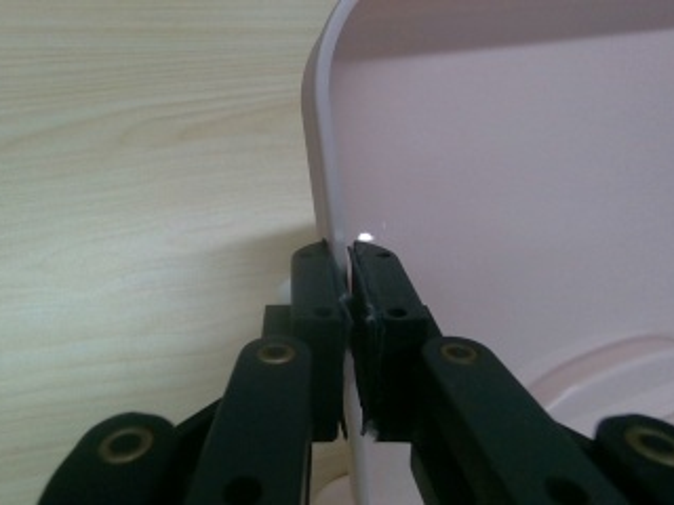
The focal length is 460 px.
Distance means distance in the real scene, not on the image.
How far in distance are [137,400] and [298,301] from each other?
0.187 m

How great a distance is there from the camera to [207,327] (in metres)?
0.247

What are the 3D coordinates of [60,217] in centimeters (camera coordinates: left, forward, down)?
(14.8, 23.1, -1.9)

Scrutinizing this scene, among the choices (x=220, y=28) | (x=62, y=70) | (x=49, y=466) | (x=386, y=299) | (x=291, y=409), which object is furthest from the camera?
(x=220, y=28)

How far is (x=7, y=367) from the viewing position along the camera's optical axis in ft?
0.701

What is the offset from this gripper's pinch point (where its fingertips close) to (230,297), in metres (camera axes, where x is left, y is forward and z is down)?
(0.060, 0.140, 0.018)

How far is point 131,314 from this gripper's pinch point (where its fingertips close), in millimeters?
166

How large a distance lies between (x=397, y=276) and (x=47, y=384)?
209 mm

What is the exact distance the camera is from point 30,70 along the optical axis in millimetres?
237

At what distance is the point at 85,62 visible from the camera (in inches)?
9.71

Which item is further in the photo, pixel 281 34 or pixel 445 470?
pixel 281 34

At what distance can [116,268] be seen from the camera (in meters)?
0.237

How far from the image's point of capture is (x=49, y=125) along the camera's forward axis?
0.775 feet

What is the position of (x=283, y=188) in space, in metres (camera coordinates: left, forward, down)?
(0.033, 0.273, -0.038)

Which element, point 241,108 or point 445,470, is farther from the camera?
point 241,108

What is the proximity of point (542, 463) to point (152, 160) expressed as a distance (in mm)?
247

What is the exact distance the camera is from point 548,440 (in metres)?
0.058

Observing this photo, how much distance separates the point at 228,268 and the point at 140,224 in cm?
5.4

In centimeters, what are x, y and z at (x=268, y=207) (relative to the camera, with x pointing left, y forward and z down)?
(4.1, 26.8, -2.7)

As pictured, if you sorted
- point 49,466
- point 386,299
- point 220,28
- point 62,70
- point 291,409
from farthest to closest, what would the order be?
1. point 220,28
2. point 62,70
3. point 49,466
4. point 386,299
5. point 291,409

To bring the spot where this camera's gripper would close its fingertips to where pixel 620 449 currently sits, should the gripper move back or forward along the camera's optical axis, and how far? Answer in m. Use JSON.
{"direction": "back", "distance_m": 0.054}

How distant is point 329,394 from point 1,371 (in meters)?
0.214

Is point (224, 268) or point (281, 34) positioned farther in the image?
point (281, 34)

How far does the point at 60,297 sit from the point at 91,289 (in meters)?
0.016

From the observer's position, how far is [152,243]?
245 mm

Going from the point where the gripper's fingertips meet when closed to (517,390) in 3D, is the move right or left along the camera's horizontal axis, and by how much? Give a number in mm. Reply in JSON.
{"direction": "right", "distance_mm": 26}

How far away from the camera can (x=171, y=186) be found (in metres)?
0.252
